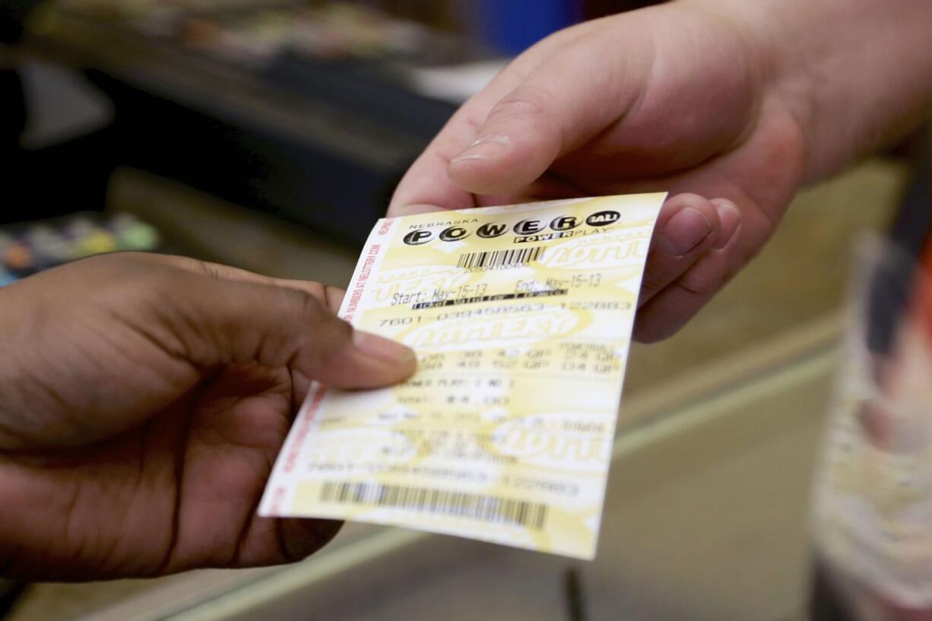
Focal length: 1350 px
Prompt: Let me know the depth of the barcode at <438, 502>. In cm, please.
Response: about 32.4 cm

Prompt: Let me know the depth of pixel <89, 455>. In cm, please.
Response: about 38.5 cm

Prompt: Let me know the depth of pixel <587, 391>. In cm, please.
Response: about 34.0 cm

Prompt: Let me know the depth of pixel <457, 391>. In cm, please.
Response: about 34.9 cm

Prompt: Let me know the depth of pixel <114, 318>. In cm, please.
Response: about 34.8 cm

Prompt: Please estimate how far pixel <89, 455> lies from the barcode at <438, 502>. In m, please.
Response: about 0.117 m

